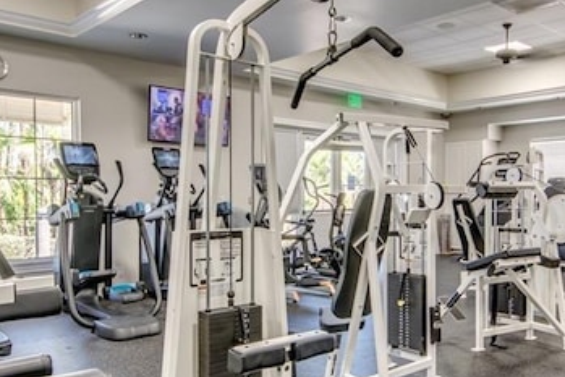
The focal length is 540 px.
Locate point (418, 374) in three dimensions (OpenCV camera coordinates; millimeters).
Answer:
(929, 1268, 3590)

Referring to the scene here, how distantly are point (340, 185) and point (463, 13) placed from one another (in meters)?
3.88

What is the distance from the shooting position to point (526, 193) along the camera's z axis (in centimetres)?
459

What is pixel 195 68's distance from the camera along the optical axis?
7.72ft

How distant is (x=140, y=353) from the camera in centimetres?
429

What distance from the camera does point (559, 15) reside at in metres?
6.88

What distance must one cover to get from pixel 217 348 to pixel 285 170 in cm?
642

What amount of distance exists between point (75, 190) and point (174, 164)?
50.0 inches

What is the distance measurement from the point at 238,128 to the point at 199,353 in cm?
564

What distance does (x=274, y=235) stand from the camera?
2649 millimetres

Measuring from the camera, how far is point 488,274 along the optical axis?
4076 millimetres

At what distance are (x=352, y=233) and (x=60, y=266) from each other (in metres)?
3.24

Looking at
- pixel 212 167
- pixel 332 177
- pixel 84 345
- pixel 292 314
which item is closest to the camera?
pixel 212 167

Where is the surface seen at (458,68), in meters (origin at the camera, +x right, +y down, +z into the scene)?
(3.27, -2.20, 9.92)

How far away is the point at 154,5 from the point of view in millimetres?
5088

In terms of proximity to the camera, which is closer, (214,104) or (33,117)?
(214,104)

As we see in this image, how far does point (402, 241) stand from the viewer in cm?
360

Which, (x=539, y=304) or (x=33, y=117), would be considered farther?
(x=33, y=117)

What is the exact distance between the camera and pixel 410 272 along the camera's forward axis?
11.7 feet

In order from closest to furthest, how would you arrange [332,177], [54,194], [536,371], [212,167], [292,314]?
[212,167], [536,371], [292,314], [54,194], [332,177]

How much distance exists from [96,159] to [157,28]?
1.47 meters

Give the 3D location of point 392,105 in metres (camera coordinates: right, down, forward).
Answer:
(2.05, -1.51, 9.98)

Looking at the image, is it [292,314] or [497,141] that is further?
[497,141]
